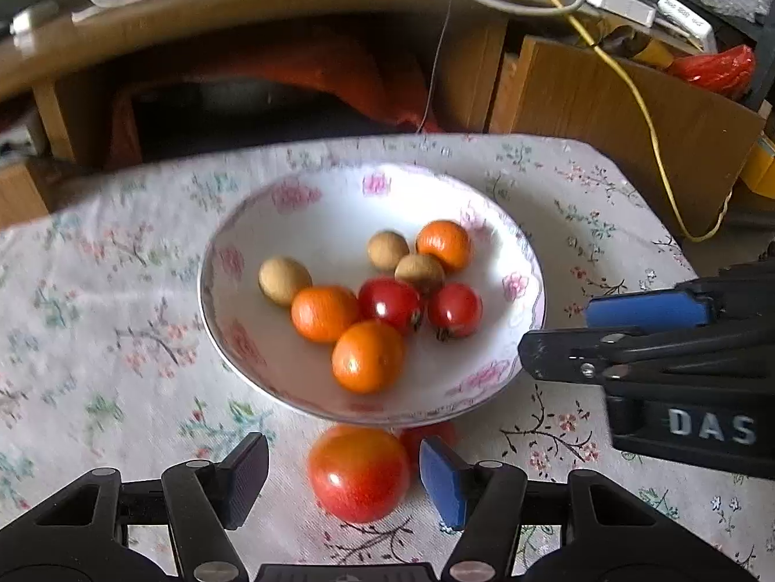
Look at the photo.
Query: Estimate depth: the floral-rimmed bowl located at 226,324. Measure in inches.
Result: 8.1 in
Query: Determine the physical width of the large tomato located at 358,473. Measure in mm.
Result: 41 mm
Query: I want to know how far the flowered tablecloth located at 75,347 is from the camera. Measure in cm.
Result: 22.2 cm
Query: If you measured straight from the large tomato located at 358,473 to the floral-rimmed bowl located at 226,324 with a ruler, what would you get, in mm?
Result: 98 mm
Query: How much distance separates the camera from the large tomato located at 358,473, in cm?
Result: 15.7 cm
